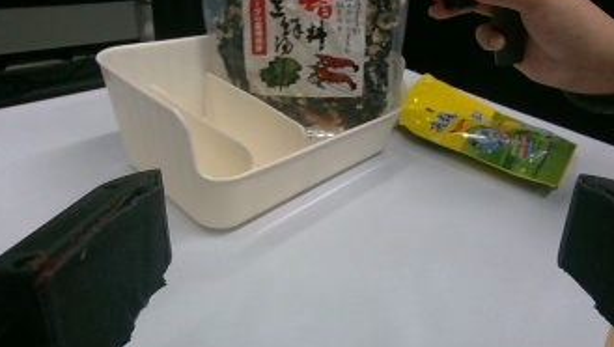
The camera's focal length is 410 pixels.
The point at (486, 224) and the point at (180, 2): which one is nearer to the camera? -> point at (486, 224)
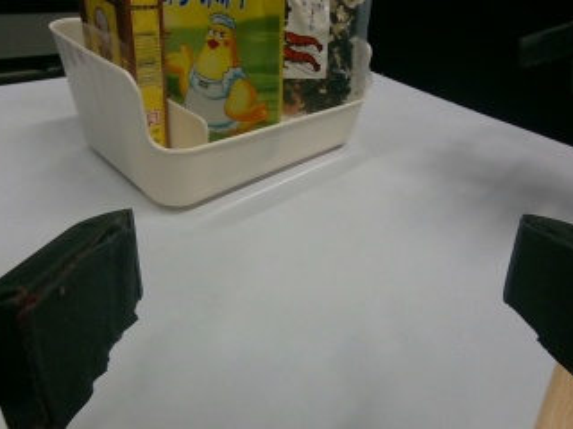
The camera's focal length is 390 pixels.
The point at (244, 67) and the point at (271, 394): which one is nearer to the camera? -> point at (271, 394)
